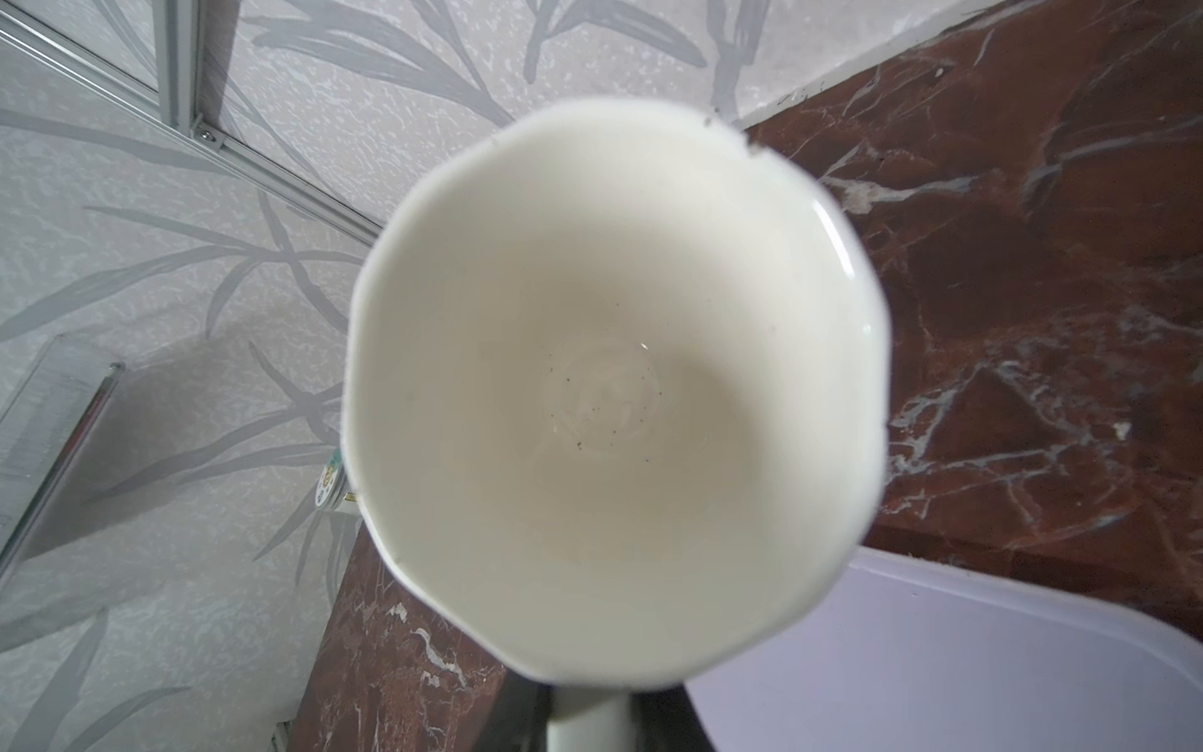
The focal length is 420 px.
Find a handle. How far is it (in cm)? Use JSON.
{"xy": [591, 724], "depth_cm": 6.2}
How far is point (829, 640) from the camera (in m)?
0.202
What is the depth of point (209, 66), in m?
0.498
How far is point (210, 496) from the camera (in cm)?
60.4
